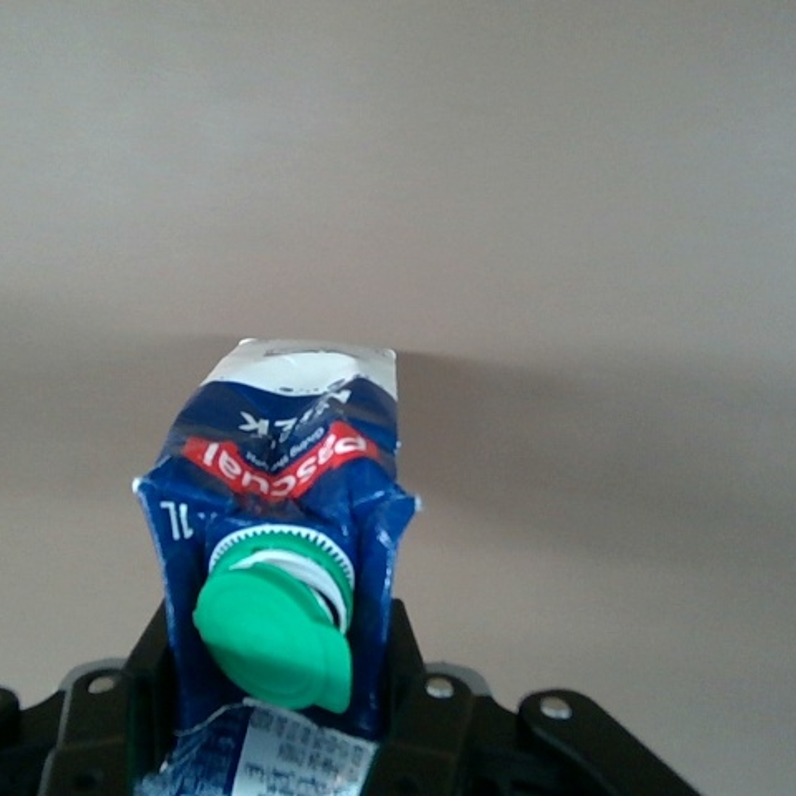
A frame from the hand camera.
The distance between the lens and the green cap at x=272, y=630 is 119mm.
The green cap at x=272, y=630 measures 35mm across.
